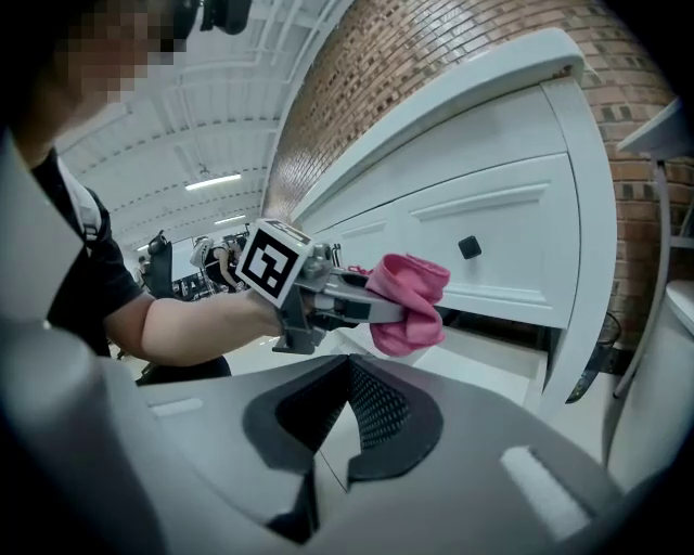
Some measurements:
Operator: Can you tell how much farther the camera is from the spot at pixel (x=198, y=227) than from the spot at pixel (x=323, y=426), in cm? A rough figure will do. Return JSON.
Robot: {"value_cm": 426}
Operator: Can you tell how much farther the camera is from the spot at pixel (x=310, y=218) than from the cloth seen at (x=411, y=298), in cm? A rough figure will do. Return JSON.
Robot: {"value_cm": 56}
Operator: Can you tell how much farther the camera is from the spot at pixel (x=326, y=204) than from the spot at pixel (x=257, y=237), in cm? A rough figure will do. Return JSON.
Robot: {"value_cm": 41}
